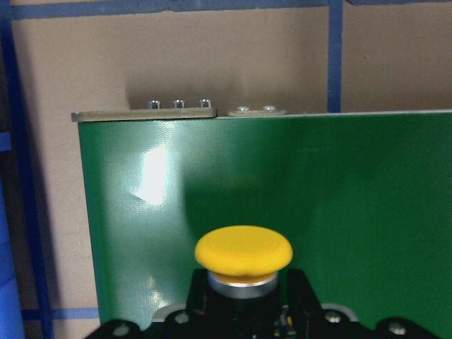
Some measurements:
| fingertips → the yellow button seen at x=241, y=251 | 4 centimeters |
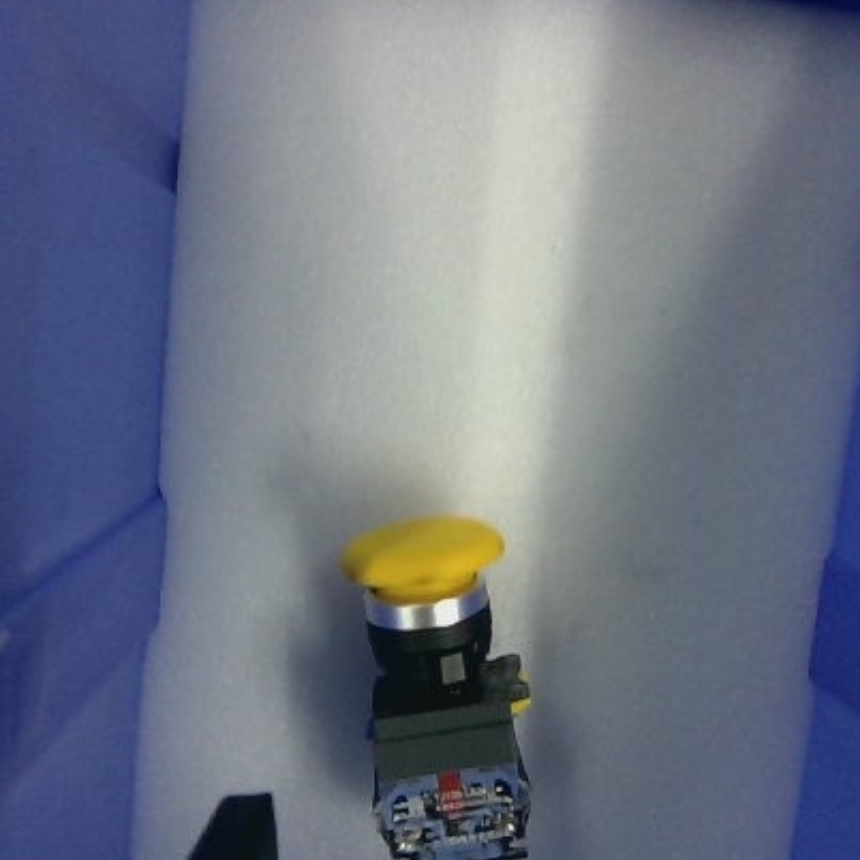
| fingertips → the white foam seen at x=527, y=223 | 14 centimeters |
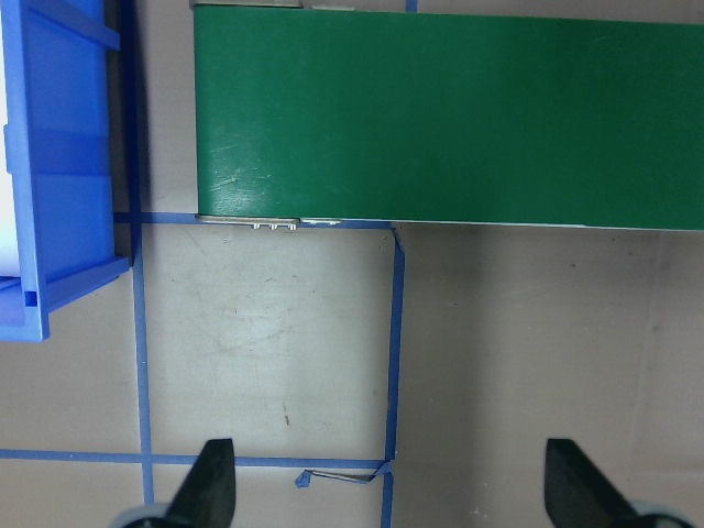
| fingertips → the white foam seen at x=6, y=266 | 42 centimeters |
